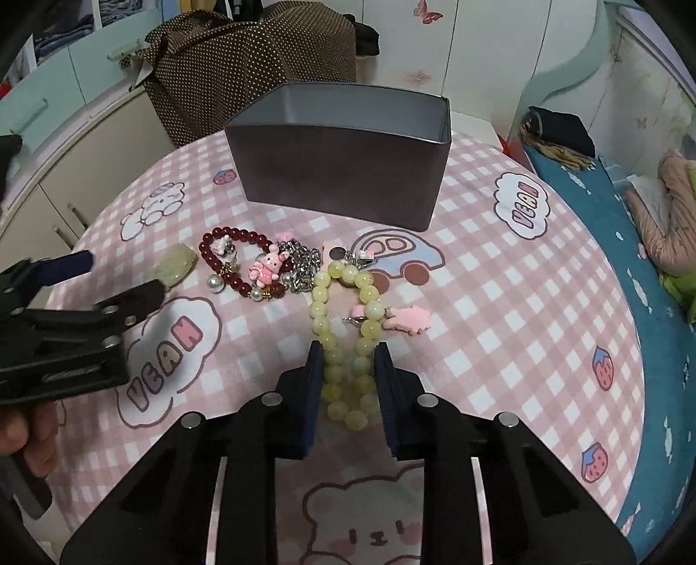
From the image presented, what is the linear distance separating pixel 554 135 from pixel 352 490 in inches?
48.22

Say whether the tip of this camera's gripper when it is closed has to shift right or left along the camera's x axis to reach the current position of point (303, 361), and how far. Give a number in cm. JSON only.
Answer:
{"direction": "left", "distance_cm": 2.3}

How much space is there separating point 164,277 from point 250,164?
0.099m

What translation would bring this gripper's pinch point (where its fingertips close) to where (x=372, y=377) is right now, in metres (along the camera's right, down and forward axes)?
(0.011, 0.009, -0.007)

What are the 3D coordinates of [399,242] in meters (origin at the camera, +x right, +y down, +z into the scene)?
(0.034, -0.026, 0.171)

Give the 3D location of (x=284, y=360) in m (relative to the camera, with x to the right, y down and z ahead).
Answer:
(-0.032, 0.040, 0.131)

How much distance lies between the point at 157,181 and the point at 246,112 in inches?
6.16

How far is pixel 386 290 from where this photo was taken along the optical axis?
15.2cm

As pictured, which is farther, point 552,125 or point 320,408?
point 552,125

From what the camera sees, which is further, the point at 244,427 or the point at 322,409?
the point at 322,409

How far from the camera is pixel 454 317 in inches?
5.58

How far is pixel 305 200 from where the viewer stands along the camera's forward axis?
0.182m

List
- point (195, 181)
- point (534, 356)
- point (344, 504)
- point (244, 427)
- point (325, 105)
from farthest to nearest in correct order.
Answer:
point (195, 181)
point (325, 105)
point (534, 356)
point (344, 504)
point (244, 427)

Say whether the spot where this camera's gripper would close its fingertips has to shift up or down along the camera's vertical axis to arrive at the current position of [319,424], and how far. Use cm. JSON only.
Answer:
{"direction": "down", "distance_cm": 3.0}

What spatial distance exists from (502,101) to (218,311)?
139.0 centimetres

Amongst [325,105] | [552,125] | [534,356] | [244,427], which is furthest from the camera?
[552,125]

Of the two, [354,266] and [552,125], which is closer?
[354,266]

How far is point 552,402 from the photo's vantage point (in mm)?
109

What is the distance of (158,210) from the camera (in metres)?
0.199

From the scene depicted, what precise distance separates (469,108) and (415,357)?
133.1 centimetres

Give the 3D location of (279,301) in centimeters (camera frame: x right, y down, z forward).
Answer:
(-3.9, 1.0, 14.9)

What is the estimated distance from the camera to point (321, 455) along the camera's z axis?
4.13 inches

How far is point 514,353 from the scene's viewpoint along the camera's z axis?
0.128 metres

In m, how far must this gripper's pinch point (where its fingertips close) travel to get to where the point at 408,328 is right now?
0.034

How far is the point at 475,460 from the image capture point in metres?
0.099

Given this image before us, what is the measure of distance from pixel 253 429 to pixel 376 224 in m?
0.150

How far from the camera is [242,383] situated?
0.404 feet
